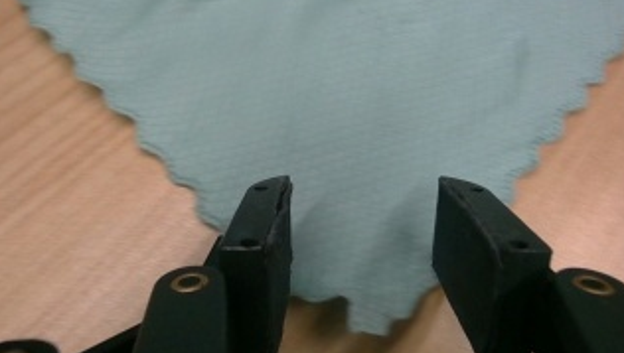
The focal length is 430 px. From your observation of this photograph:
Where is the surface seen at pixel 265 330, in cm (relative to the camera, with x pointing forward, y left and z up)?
(7.1, 0.8, -2.6)

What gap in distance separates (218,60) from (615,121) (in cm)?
12.4

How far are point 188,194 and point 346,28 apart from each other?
0.243 feet

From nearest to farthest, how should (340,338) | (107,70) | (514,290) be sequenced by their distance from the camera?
(514,290) < (340,338) < (107,70)

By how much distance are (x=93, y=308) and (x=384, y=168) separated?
0.276 feet

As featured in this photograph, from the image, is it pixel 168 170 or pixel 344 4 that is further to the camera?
pixel 344 4

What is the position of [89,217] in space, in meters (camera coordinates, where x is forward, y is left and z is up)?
(0.116, 0.060, -0.011)

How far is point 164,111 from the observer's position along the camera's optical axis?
13.0 cm

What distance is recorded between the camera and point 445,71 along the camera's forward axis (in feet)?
0.443

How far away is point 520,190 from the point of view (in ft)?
0.390

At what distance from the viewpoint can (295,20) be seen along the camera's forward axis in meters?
0.144

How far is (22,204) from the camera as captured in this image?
0.118 meters

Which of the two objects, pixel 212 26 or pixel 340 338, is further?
pixel 212 26

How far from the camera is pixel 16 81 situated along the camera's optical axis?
13.4 centimetres

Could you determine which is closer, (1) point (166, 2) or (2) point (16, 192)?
(2) point (16, 192)

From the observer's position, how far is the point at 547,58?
5.41 inches

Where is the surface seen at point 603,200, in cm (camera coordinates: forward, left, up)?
(11.8, -8.2, -0.7)

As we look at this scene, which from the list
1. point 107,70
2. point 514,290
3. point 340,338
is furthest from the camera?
point 107,70

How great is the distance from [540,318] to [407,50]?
96 mm

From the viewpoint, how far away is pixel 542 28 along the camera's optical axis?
14.2 centimetres

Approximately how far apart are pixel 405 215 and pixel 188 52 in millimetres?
85

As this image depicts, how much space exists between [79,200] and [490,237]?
10.5cm

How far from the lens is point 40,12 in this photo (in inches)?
5.70
